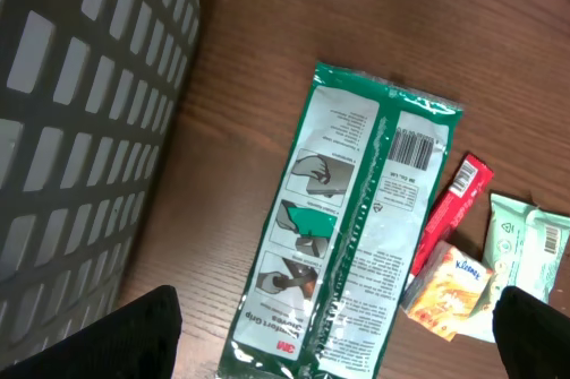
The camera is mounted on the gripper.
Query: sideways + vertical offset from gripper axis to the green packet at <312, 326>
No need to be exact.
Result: 1 inch left, then 7 inches down
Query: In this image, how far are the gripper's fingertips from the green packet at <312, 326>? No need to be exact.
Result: 10 inches
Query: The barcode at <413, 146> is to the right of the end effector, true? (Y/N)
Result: Y
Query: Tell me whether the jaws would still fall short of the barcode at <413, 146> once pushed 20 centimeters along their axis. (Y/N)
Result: Y
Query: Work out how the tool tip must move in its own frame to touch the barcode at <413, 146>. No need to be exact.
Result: 3 inches right, 2 inches down, 9 inches forward
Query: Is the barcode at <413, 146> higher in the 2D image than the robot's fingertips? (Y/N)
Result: Y
